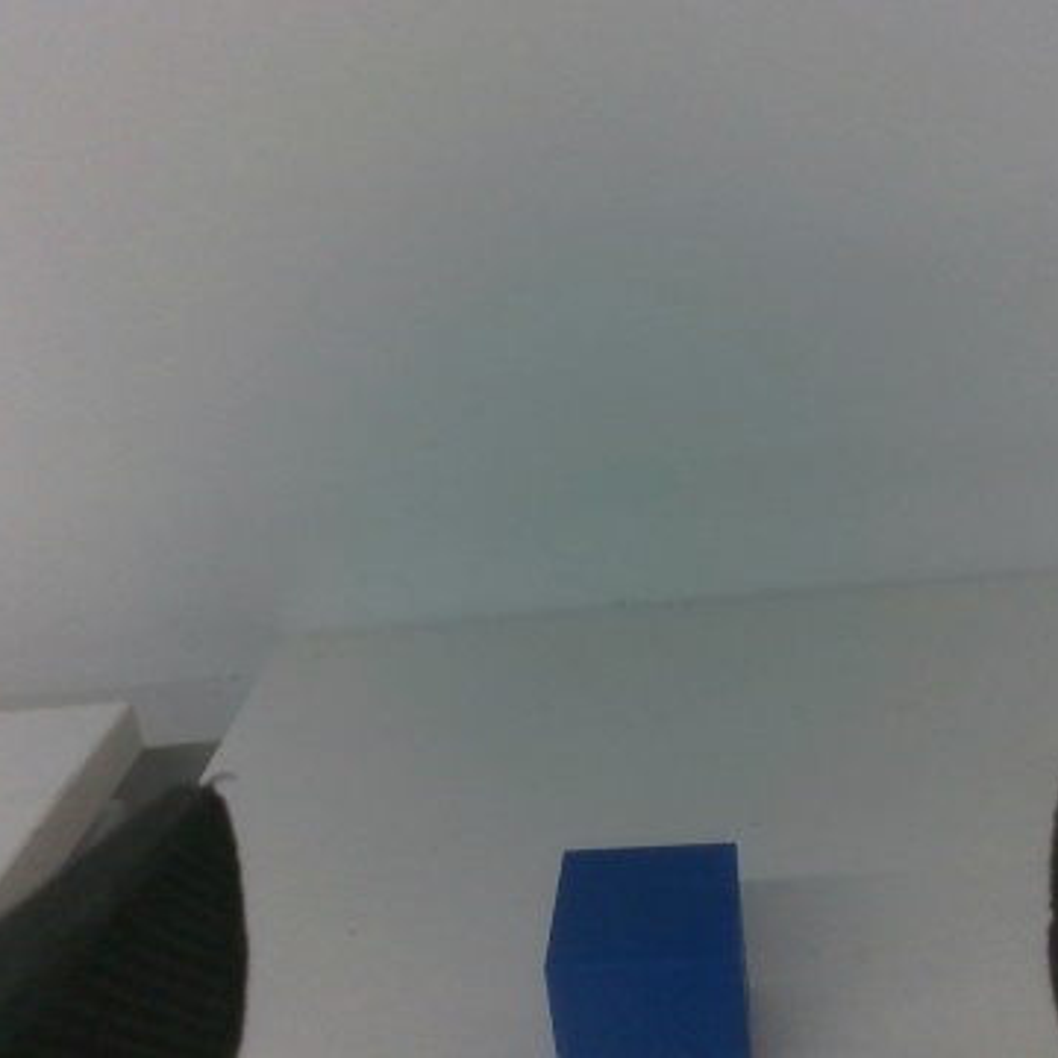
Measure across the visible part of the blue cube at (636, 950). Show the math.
Real size ≈ 5.0 cm
Edges: (548, 950), (742, 950)
Size in pixels = 742 - 548 = 194 px
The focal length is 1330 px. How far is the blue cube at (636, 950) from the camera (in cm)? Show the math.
Distance = focal length · real size / size in pixels = 1330 · 5.0 / 194 = 34.3 cm
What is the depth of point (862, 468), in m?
0.62
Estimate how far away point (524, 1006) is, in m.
0.40
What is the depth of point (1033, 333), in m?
0.59
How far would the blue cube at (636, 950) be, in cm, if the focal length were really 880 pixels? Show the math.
Distance = focal length · real size / size in pixels = 880 · 5.0 / 194 = 22.7 cm
